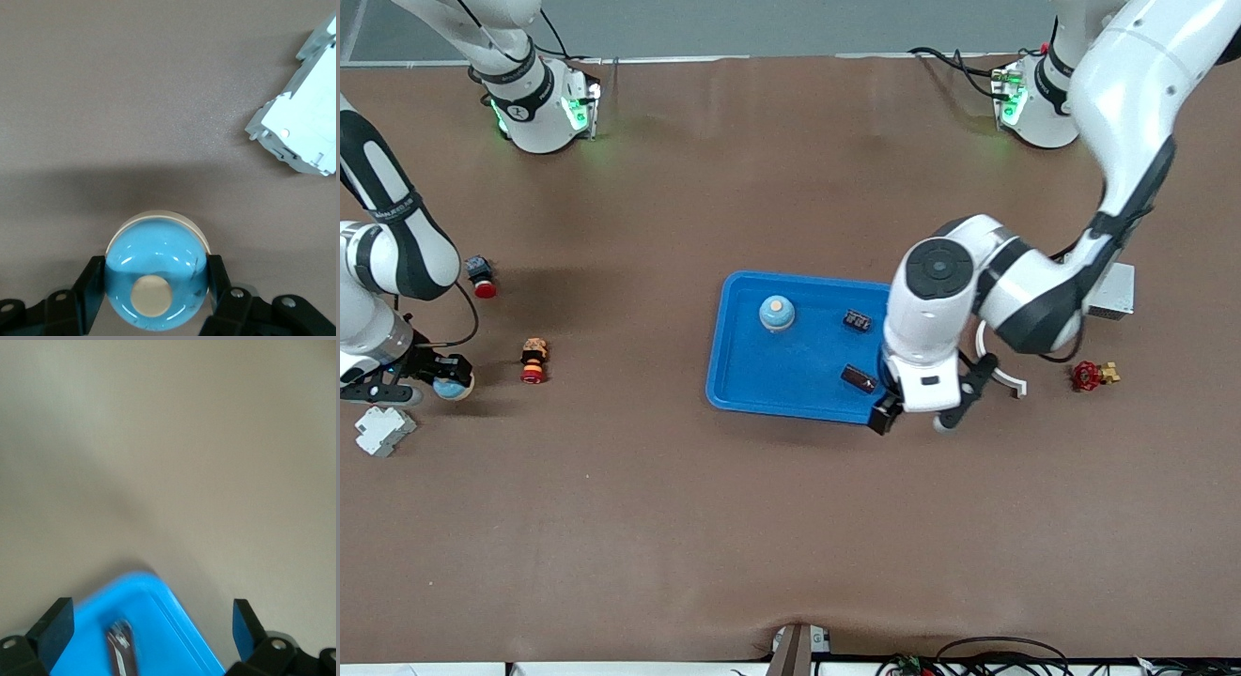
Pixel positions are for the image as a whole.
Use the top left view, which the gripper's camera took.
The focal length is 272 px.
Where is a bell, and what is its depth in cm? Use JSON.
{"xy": [157, 281], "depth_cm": 12.8}
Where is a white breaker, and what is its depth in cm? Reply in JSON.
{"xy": [333, 113], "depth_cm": 12.6}
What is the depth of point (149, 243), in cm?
13.5
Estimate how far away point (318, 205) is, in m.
0.162
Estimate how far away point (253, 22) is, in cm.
15.8
